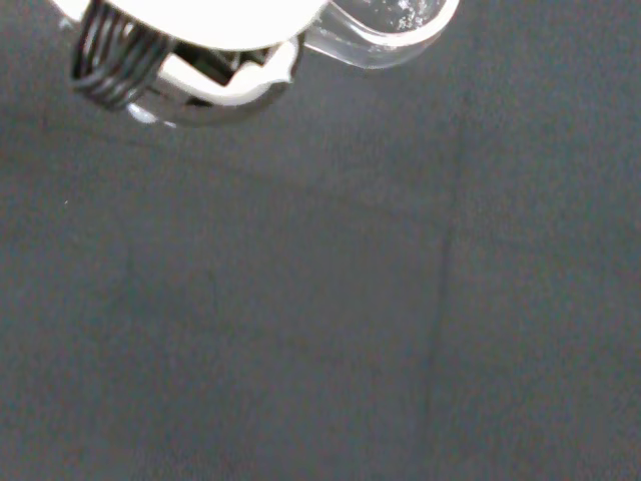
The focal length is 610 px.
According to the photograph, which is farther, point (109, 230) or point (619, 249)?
point (619, 249)

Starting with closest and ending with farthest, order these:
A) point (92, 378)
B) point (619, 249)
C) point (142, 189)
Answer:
point (92, 378)
point (142, 189)
point (619, 249)

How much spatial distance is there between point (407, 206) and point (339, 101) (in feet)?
0.19

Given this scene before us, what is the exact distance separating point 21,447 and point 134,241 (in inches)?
3.12

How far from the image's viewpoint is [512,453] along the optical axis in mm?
234

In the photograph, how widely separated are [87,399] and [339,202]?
0.396 ft

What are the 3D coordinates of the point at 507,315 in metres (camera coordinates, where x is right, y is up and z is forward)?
(0.076, -0.031, 0.254)

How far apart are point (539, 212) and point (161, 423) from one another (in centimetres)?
18.1

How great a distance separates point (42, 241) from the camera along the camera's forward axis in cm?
22.6

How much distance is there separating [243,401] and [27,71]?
0.16m

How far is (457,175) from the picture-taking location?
0.27 m

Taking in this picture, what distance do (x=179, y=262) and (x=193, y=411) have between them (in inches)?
2.19

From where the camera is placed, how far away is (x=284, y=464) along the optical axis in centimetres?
21.6

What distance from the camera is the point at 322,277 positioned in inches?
9.58

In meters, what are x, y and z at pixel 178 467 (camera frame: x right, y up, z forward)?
(-0.049, -0.077, 0.209)

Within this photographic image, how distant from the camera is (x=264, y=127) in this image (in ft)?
0.86

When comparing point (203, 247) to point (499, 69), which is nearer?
point (203, 247)

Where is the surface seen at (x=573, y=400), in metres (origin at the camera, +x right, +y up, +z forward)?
(0.100, -0.064, 0.247)

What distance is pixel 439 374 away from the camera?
23.9 centimetres

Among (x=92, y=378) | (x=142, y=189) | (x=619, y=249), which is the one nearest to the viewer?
(x=92, y=378)

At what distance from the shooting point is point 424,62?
29.1 centimetres

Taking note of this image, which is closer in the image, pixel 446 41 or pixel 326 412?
pixel 326 412

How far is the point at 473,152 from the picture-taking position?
0.28m
